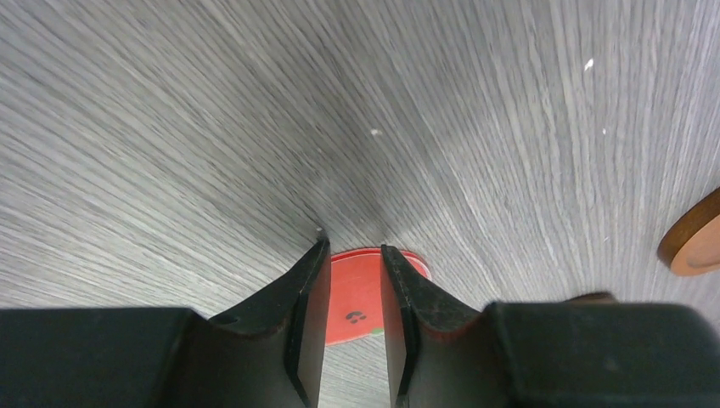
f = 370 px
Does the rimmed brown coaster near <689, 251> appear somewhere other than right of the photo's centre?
no
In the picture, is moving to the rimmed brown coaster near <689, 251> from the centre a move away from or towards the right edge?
towards
